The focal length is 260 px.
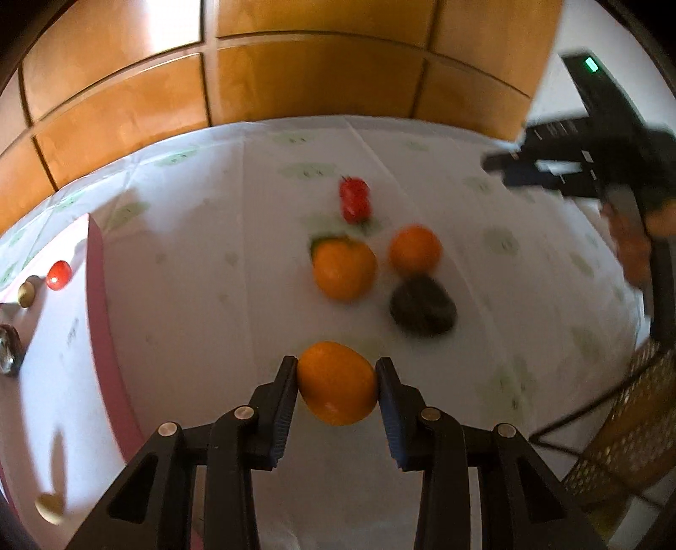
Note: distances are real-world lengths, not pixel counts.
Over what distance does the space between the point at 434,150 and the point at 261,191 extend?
293 mm

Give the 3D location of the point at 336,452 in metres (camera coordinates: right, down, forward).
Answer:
(0.000, 0.084, 0.121)

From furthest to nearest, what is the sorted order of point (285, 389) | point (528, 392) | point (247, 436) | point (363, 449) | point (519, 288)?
point (519, 288), point (528, 392), point (363, 449), point (285, 389), point (247, 436)

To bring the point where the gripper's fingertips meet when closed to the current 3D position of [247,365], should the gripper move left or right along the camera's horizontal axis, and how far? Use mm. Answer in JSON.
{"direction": "left", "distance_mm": 52}

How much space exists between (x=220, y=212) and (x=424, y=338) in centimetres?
20.3

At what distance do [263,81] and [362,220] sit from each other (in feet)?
1.090

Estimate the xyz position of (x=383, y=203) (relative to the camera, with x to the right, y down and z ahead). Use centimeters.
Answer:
(4.8, -9.2, 24.8)

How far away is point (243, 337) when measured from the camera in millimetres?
153

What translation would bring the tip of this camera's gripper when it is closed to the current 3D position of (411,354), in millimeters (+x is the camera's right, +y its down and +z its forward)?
(49, 4, 29)

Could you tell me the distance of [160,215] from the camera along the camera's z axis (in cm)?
20.5

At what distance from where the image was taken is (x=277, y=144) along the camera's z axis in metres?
0.299

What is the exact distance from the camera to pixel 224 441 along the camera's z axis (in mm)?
62

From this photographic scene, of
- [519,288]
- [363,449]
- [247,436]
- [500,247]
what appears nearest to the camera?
[247,436]

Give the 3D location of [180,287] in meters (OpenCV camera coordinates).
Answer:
(-0.113, -0.005, 0.166)

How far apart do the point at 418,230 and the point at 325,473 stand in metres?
0.168

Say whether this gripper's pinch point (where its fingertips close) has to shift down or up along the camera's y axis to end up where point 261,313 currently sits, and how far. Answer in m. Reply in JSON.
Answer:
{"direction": "up", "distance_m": 0.022}

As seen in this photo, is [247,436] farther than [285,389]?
No

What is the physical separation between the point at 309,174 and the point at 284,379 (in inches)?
9.15

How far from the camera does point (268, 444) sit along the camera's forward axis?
6.8 centimetres

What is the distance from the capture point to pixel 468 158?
36.7 cm

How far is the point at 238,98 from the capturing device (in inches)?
12.65

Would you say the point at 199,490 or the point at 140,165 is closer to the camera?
the point at 199,490

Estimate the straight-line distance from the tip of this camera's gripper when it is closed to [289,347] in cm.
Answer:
3.6

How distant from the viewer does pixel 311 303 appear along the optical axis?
0.173 meters

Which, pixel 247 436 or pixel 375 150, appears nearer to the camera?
pixel 247 436

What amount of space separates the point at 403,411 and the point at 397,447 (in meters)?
0.015

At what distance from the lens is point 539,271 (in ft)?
0.748
